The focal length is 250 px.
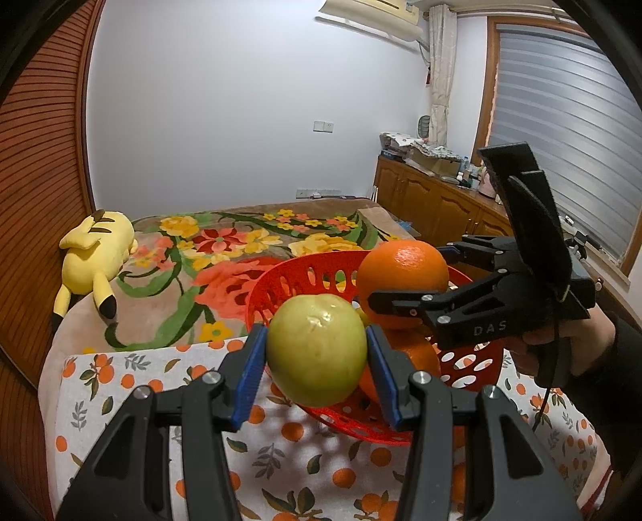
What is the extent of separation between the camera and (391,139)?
72.99 inches

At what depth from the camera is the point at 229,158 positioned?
1.671 metres

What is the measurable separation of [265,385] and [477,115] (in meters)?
2.200

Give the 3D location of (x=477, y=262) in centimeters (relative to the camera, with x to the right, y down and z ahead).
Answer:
(13.9, -0.3, 18.6)

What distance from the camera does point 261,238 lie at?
1.021 meters

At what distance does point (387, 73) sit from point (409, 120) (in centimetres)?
53.5

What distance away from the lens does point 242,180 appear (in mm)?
1821

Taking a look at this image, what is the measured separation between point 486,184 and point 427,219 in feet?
1.741

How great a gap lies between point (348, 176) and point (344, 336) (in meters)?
2.218

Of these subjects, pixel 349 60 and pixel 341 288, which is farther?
pixel 349 60

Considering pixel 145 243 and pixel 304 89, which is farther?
pixel 304 89

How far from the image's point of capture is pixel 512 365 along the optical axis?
0.865 ft

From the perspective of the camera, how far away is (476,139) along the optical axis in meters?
1.473

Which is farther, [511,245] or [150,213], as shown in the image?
[150,213]

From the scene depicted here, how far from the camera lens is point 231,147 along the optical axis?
64.04 inches

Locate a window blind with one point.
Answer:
(562, 120)

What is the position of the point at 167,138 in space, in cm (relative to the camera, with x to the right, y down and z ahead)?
(-110.6, -93.6, 137.2)

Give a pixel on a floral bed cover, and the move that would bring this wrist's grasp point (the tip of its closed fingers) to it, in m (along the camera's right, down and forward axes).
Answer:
(241,241), offset (-0.322, -0.138, 0.853)

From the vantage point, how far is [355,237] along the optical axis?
1125mm
